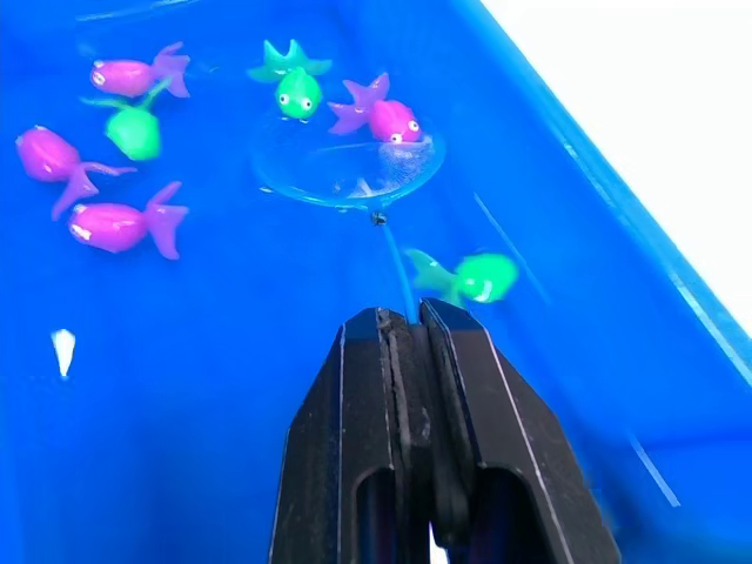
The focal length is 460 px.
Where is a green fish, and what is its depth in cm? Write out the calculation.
Pixel: (484, 279)
Opposite edges: (416, 276), (513, 282)
Span in pixels = √((513 - 416)² + (282 - 276)²) = 97 px
Physical span ≈ 3.4 cm
Depth = focal length · physical span / span in pixels = 460 · 3.4 / 97 = 16.1 cm
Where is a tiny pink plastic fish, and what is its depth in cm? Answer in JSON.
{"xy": [113, 228], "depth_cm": 15.7}
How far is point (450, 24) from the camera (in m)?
0.166
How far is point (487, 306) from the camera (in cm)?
15.9
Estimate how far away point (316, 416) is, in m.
0.063
